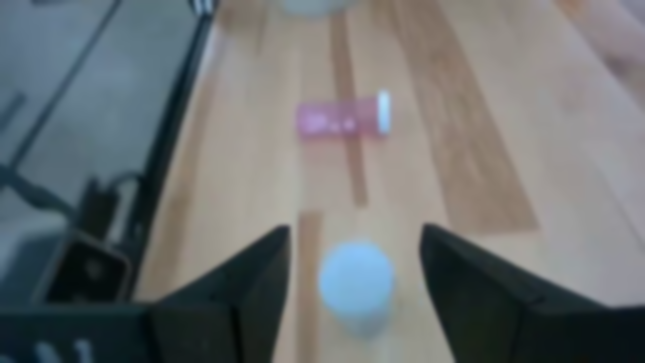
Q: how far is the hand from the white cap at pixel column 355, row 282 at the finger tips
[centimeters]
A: 1.6 centimeters.
